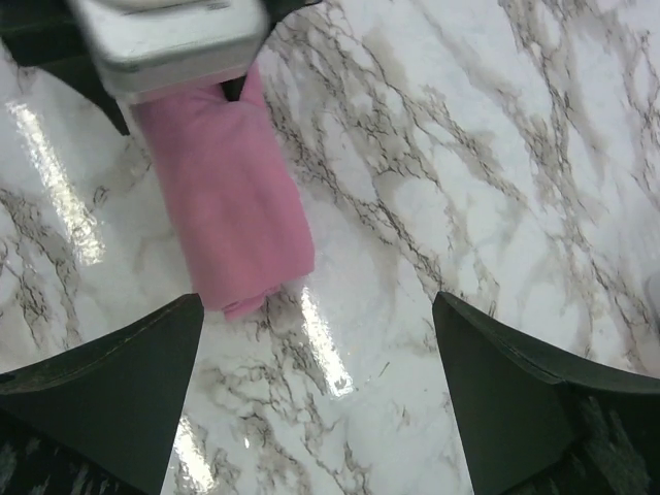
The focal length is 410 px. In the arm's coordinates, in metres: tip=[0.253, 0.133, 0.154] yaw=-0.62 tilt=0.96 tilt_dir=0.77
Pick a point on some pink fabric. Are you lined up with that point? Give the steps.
Pink fabric: pixel (230, 193)
Going straight down, the gripper lands at: (272, 290)
Gap right in the picture ≈ -0.031 m
Gap up in the picture ≈ 0.057 m
Picture right, in the arm's axes = (cos(yaw), sin(yaw)) = (cos(-0.62), sin(-0.62)) = (0.814, -0.581)
Picture up, in the arm's axes = (-sin(yaw), cos(yaw)) = (0.581, 0.814)
Move = gap right × picture right + gap up × picture up = -0.031 × (0.814, -0.581) + 0.057 × (0.581, 0.814) = (0.008, 0.064) m
New position = tip + move = (0.253, 0.133) + (0.008, 0.064) = (0.261, 0.197) m
Length of the move = √(0.008² + 0.064²) = 0.064 m
Lined up (within 0.02 m)? 0.064 ≥ 0.02, so no
